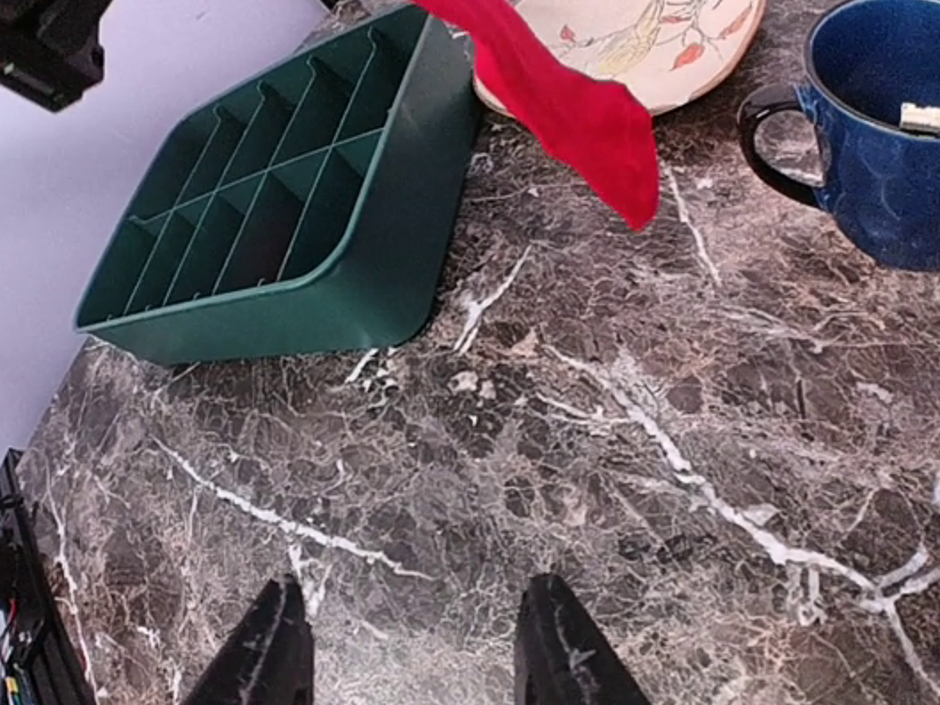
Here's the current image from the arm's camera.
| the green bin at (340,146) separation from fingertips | 32.2 cm |
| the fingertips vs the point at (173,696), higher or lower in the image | higher |
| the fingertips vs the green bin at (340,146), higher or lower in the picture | lower |
